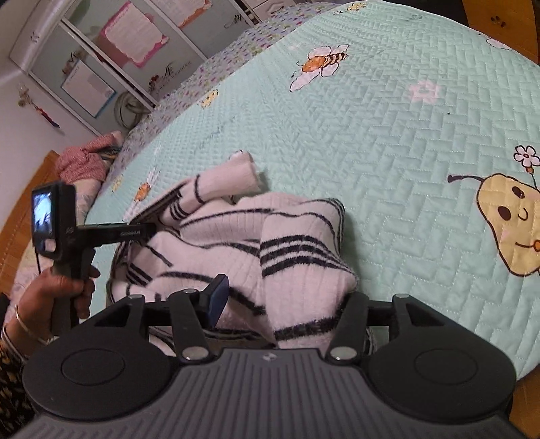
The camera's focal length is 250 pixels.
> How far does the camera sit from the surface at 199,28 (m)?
1.672 metres.
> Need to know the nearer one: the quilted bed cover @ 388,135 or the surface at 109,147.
Looks like the quilted bed cover @ 388,135.
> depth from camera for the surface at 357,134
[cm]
Depth: 27.6 centimetres.
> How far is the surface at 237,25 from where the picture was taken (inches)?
Looks like 67.6 inches.
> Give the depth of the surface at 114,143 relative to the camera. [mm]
1413 millimetres from the camera.
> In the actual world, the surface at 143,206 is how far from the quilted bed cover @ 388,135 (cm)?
About 55.1 centimetres apart.
